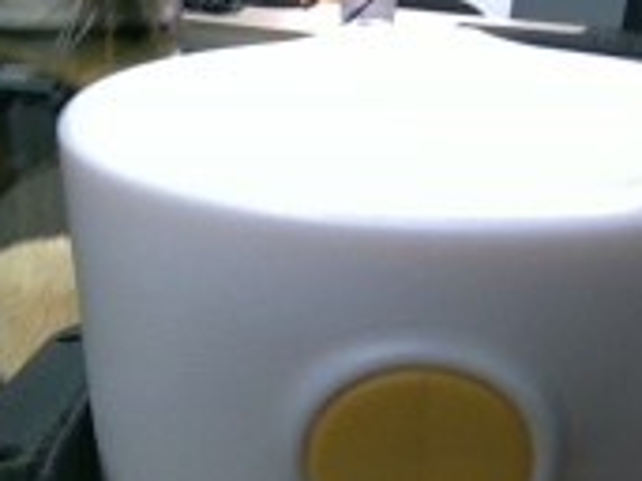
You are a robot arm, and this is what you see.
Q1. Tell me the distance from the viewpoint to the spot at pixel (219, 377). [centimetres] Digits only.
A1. 5.7

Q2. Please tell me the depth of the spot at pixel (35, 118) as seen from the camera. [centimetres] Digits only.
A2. 17.9

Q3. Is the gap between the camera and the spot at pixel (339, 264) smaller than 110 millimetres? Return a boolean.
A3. true

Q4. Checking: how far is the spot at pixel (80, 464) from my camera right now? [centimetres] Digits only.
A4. 7.6

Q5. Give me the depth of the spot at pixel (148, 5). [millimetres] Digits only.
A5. 182

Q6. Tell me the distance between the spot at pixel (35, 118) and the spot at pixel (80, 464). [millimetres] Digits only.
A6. 120

